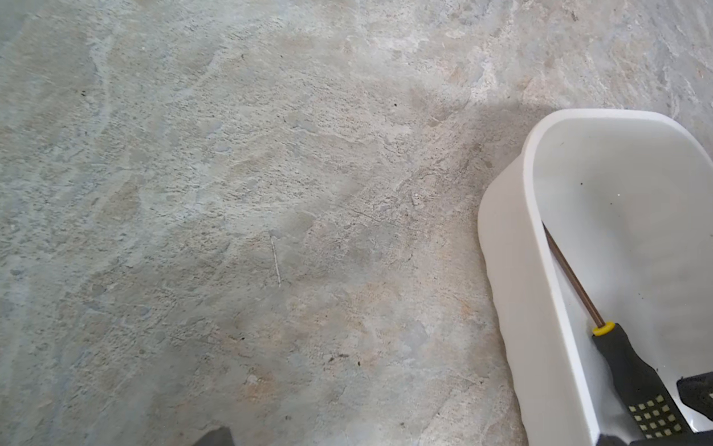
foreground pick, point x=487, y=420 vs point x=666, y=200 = point x=487, y=420
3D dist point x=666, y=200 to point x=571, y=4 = 20 centimetres
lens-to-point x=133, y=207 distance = 19 centimetres
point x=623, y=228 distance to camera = 26 centimetres
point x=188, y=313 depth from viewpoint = 19 centimetres
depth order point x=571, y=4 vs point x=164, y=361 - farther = point x=571, y=4
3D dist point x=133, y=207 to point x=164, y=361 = 7 centimetres
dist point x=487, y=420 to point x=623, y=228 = 17 centimetres
